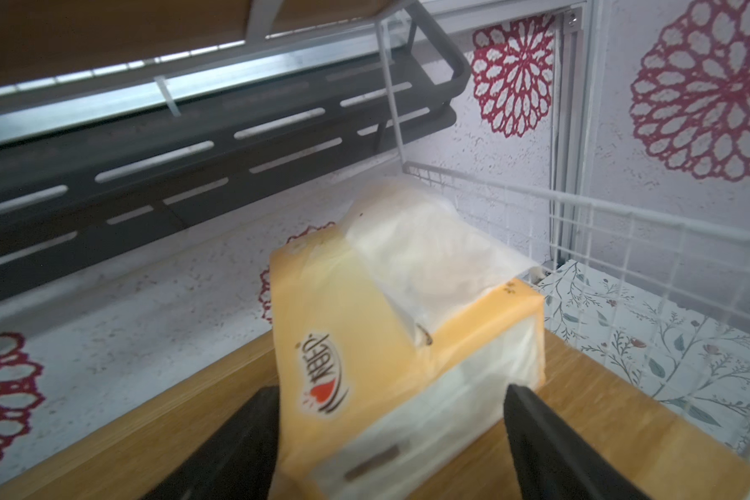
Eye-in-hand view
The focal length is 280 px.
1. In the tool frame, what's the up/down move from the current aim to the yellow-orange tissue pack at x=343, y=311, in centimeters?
up by 1.4 centimetres
